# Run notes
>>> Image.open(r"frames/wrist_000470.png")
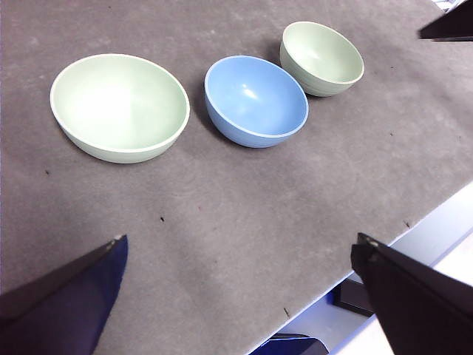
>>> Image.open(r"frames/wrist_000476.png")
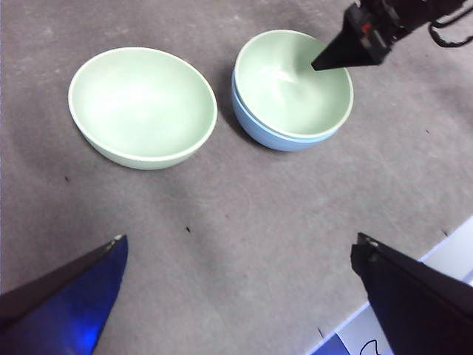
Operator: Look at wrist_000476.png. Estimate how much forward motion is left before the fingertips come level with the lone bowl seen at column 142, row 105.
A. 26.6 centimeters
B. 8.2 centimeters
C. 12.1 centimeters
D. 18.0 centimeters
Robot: A
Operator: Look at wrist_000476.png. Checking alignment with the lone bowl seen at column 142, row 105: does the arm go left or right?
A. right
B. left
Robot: B
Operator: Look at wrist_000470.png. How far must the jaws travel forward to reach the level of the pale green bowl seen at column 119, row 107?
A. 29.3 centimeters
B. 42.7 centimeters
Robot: A
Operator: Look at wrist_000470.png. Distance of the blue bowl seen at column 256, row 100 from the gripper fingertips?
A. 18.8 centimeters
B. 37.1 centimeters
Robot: B
